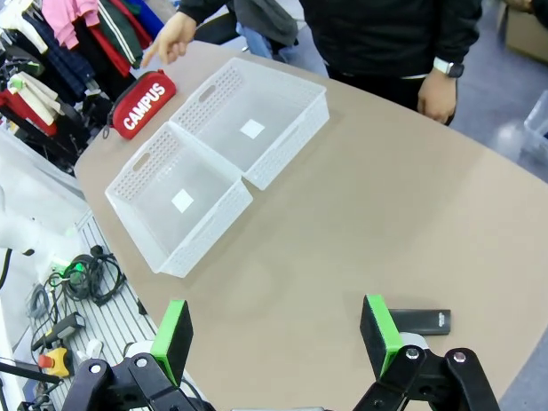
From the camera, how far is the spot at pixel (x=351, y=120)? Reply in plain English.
Seen from the camera, the spot at pixel (x=351, y=120) lies at a depth of 575 mm.
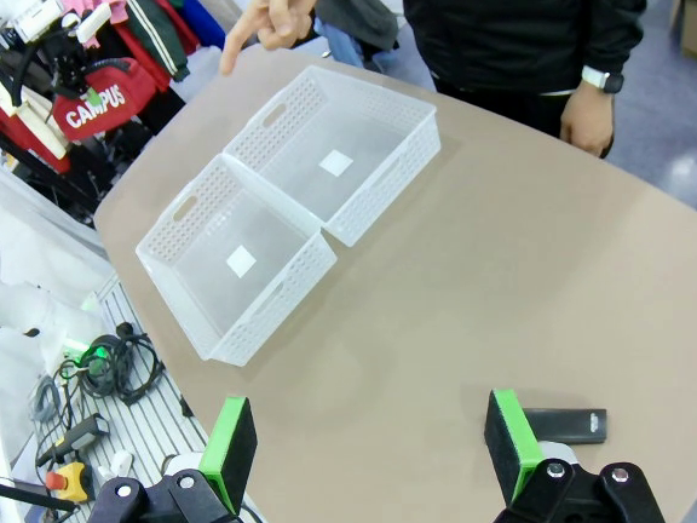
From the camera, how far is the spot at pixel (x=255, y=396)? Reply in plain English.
Seen from the camera, the spot at pixel (x=255, y=396) lies at a depth of 532 mm.
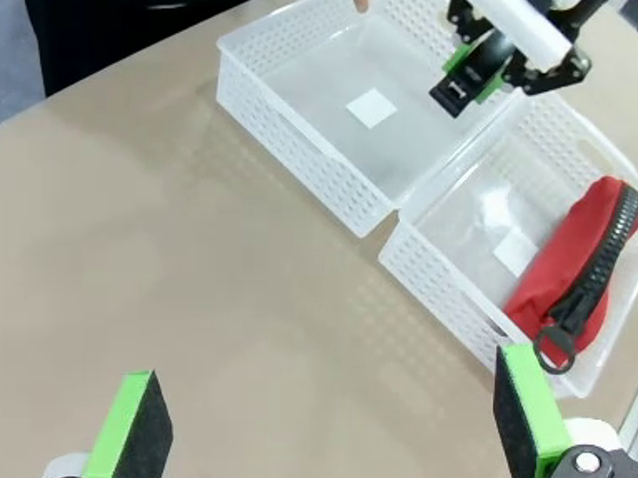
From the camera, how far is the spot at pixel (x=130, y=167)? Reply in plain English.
Seen from the camera, the spot at pixel (x=130, y=167) lies at a depth of 497 mm.
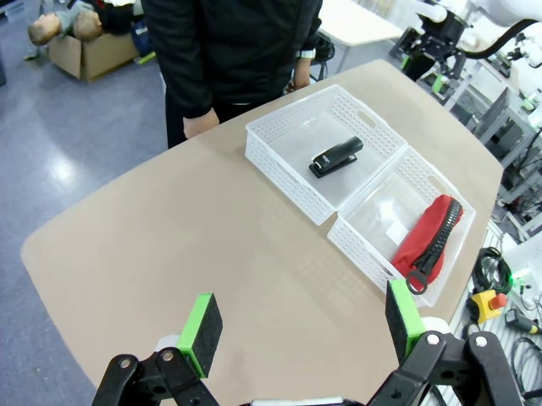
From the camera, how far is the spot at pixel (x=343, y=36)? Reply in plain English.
Seen from the camera, the spot at pixel (x=343, y=36) lies at a depth of 1006 mm.
